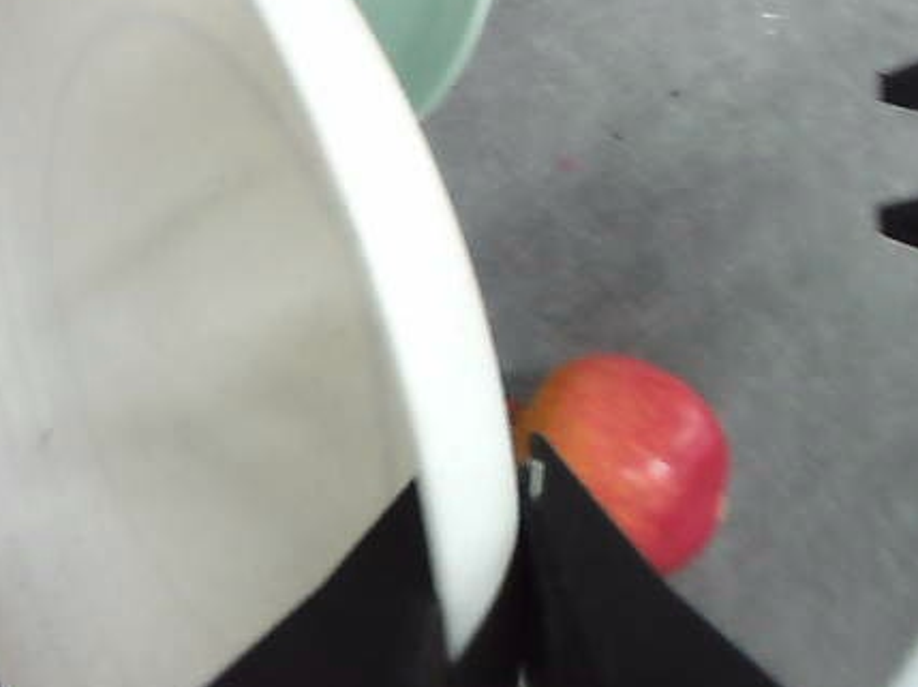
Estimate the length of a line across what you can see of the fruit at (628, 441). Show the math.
Real span ≈ 7.8 cm
Endpoints: (550, 377), (721, 517)
Span in the image = √((721 - 550)² + (517 - 377)²) = 221 px
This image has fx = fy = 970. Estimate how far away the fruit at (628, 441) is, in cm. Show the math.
Distance from the camera = focal length · real span / span in the image = 970 · 7.8 / 221 = 34.2 cm
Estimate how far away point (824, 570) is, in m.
0.402
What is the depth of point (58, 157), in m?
0.175
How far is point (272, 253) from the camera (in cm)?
14.0
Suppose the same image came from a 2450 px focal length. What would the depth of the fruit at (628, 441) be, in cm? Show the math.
Distance from the camera = focal length · real span / span in the image = 2450 · 7.8 / 221 = 86.5 cm
